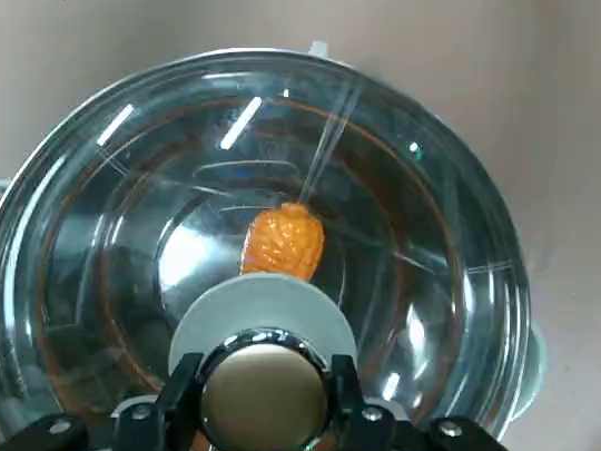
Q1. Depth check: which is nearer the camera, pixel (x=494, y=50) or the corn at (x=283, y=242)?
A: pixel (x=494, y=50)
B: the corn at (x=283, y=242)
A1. B

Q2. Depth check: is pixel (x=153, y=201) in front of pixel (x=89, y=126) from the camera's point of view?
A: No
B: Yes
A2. A

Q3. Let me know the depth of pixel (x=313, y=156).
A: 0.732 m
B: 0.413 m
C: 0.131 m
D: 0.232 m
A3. D

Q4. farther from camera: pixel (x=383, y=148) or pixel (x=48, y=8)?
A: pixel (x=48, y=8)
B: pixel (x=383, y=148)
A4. A

